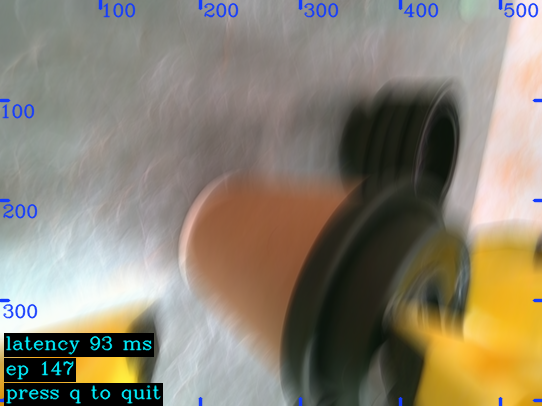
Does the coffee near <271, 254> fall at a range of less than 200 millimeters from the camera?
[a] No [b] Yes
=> b
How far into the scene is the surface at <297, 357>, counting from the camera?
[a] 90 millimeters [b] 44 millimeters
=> a
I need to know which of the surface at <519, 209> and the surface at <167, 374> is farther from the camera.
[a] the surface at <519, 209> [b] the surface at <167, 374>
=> a
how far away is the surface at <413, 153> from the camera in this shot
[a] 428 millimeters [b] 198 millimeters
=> b
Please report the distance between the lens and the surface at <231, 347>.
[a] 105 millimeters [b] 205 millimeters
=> b
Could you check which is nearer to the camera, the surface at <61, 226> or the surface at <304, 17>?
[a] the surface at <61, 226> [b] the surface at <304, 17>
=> a
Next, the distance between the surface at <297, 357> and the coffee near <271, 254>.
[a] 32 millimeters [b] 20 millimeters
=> a
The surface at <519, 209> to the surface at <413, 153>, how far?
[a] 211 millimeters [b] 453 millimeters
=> b
